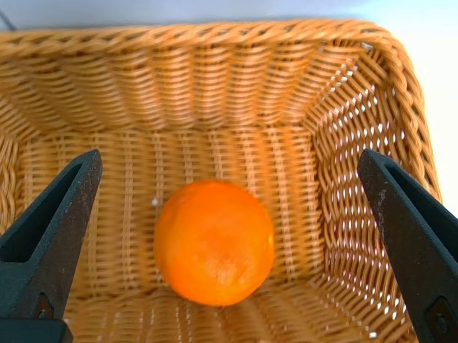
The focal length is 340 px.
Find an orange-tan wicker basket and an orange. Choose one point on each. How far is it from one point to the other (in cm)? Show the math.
Orange-tan wicker basket: at (248, 103), depth ≈ 23.8 cm
Orange: at (214, 251), depth ≈ 17.6 cm
Gap in the image plane ≈ 9.4 cm
Depth gap = 23.8 - 17.6 = 6.2 cm
Total distance = √(gap in the image plane² + depth gap²) = √(9.4² + 6.2²) = 11.3 cm
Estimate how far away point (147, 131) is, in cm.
25.4
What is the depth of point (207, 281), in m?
0.17
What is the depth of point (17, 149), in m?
0.24
